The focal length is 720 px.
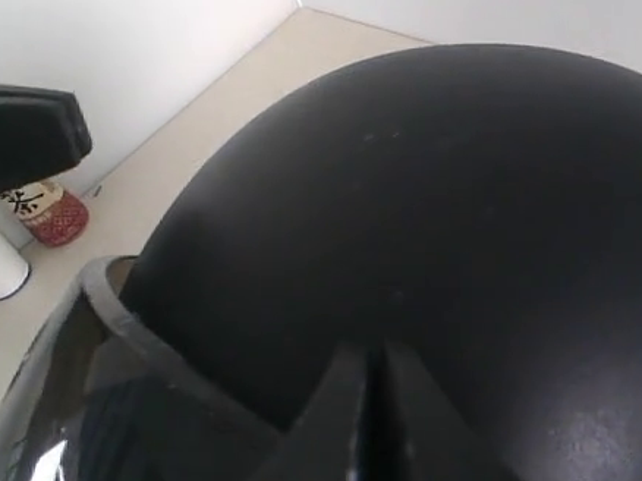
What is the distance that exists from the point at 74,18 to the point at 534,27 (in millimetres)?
533

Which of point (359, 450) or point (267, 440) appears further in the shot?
point (267, 440)

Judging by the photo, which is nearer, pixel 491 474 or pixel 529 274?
pixel 491 474

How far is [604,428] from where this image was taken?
0.13 meters

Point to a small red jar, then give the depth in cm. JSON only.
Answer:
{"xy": [50, 211], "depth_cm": 89.2}

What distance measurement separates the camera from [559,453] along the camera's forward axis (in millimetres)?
131

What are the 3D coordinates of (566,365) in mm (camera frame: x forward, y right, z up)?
(135, 46, -24)

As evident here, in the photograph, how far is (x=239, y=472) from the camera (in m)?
0.14

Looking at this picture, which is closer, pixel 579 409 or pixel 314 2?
pixel 579 409

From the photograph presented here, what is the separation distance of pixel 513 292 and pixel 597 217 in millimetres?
26

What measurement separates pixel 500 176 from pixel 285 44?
3.044ft

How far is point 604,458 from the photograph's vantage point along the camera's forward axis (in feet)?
0.43

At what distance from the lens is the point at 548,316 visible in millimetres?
138

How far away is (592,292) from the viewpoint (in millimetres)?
140

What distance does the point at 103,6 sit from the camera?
0.89 metres

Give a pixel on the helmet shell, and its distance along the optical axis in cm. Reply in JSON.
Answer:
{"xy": [525, 214], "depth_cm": 14.8}

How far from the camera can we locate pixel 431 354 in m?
0.14

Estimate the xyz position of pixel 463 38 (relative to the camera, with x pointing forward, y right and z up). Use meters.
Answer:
(0.823, 0.166, 0.235)

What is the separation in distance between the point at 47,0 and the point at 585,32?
59.5 centimetres
